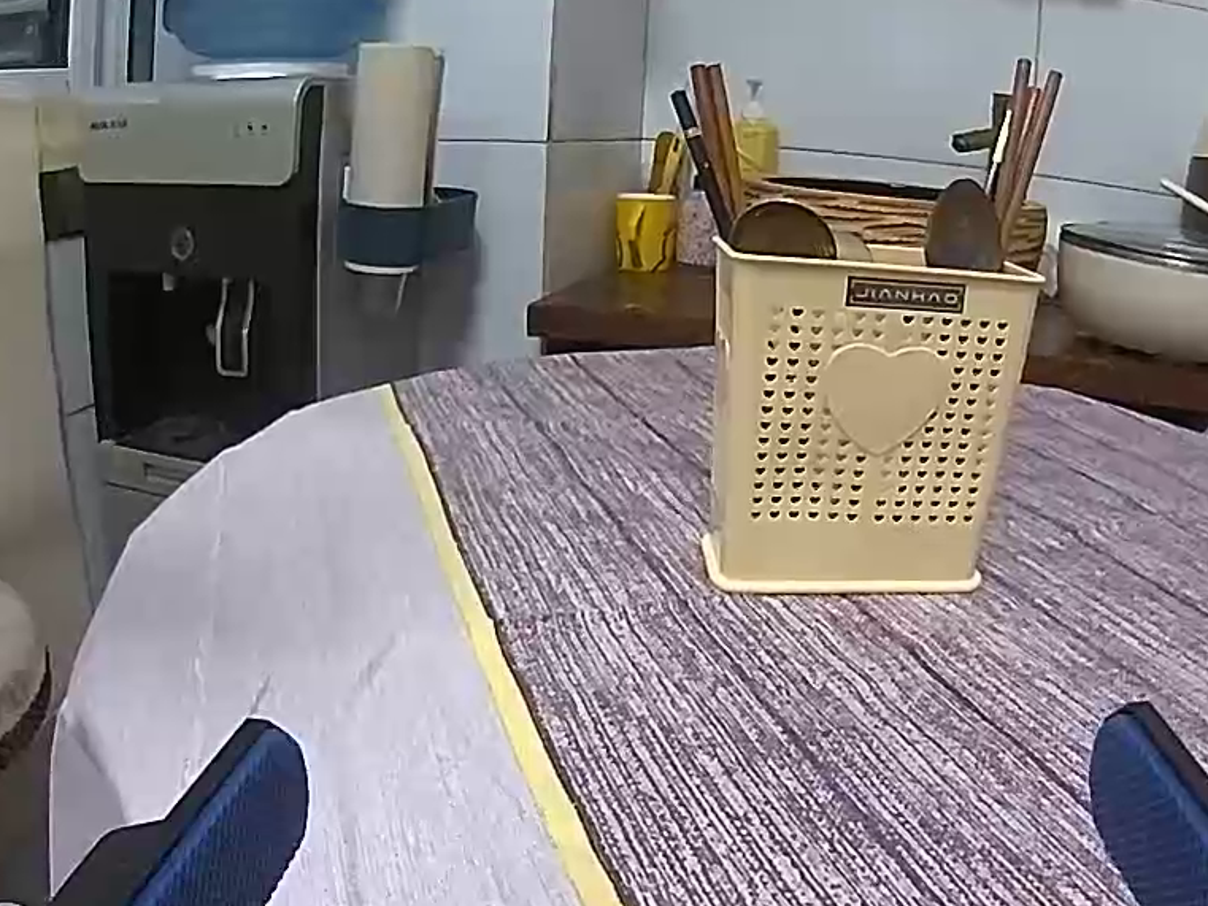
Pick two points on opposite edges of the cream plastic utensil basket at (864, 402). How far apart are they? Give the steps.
Actual span: about 13.4 cm
Edges: (714, 414), (1007, 427)
Span in the image = sqrt((1007 - 714)^2 + (427 - 414)^2) = 293 px
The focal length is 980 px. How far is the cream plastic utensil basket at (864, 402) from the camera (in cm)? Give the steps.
Depth = focal length * actual span / span in the image = 980 * 13.4 / 293 = 44.8 cm
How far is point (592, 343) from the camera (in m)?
1.099
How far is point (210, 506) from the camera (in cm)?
47.7
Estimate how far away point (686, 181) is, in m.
1.388
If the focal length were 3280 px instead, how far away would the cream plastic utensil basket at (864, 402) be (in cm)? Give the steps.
Depth = focal length * actual span / span in the image = 3280 * 13.4 / 293 = 150.0 cm
